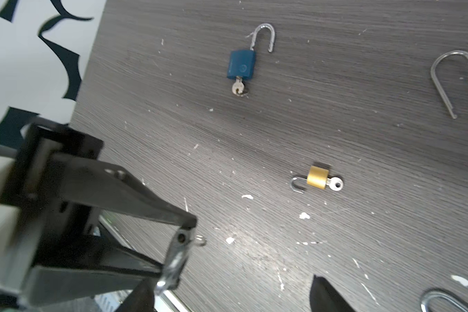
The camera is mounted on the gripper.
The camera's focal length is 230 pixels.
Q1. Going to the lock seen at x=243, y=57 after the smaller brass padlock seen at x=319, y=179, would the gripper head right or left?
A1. left

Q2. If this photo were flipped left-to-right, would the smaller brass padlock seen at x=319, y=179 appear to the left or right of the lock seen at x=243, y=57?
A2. left

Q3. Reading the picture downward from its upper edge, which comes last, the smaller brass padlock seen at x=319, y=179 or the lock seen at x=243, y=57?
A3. the smaller brass padlock

